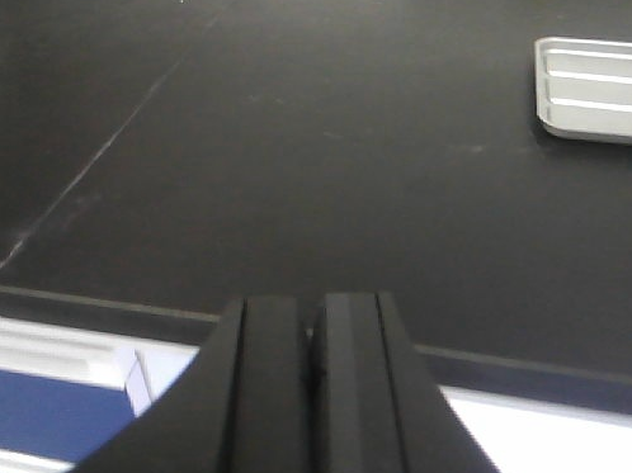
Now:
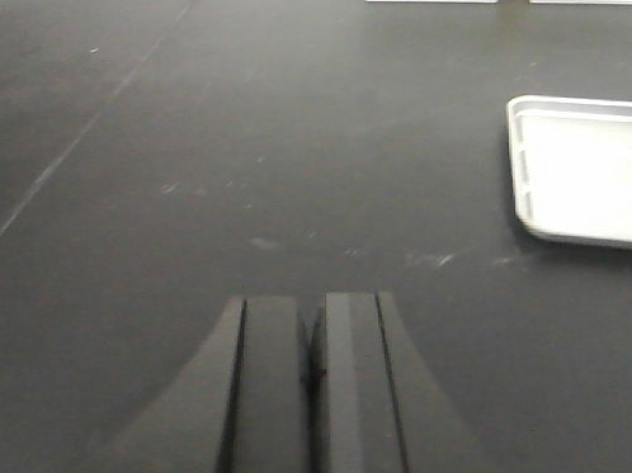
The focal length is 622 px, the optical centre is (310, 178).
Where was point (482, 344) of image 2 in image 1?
[504, 200]
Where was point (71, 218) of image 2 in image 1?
[179, 115]
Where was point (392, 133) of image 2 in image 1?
[437, 65]
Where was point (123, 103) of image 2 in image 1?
[210, 39]
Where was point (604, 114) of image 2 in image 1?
[619, 53]
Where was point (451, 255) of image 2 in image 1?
[482, 146]
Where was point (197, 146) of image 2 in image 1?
[274, 70]
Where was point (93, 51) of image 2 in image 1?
[180, 1]
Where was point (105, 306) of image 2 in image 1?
[212, 170]
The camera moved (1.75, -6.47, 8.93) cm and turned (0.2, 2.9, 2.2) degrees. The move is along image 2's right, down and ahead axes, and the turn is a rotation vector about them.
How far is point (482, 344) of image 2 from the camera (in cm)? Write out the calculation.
Same point in image 1: (504, 200)
Lens distortion: small
Without the rotation = (504, 200) rotated by (-0.2, -2.9, -2.2) degrees = (471, 195)
Disparity in y = 195 - 344 = -149 px
Pixels from centre = 195 - 178 = 17 px
Depth = (focal length × move down - pixels from centre × move ahead) / disparity = (622 × (-6.47) - 17 × 8.93) / (-149) = (-4024.34 - 151.81) / (-149) = -4176.15 / (-149) = 28.0 cm
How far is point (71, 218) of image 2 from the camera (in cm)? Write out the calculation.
Same point in image 1: (179, 115)
Lens distortion: small
Without the rotation = (179, 115) rotated by (-0.2, -2.9, -2.2) degrees = (143, 122)
Disparity in y = 122 - 218 = -96 px
Pixels from centre = 122 - 178 = -56 px
Depth = (focal length × move down - pixels from centre × move ahead) / disparity = (622 × (-6.47) - (-56) × 8.93) / (-96) = (-4024.34 - (-500.08)) / (-96) = -3524.26 / (-96) = 36.7 cm
